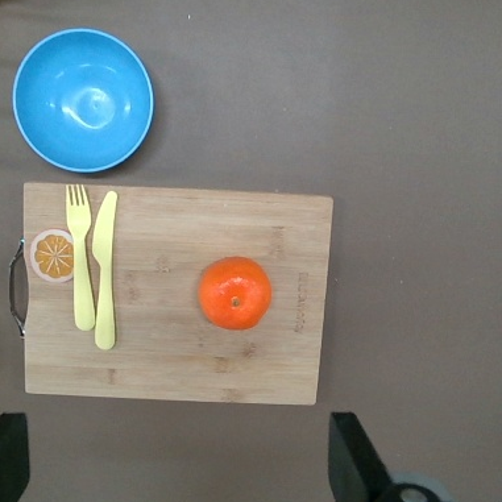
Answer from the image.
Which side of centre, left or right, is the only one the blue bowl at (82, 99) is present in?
Left
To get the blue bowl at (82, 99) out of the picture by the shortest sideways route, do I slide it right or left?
Left
